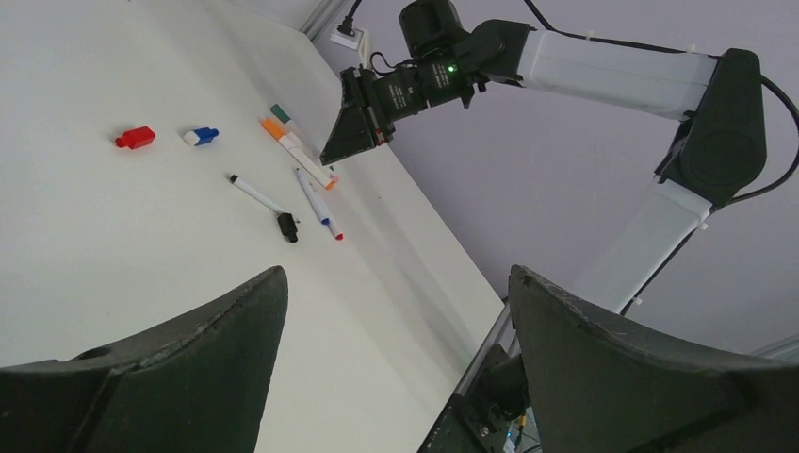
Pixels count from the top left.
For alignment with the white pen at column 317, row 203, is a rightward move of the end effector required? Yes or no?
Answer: No.
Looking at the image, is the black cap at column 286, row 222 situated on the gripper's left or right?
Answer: left
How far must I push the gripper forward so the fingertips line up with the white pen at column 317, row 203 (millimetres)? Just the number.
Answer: 263
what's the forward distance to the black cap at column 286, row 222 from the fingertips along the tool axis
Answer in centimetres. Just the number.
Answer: 19.9
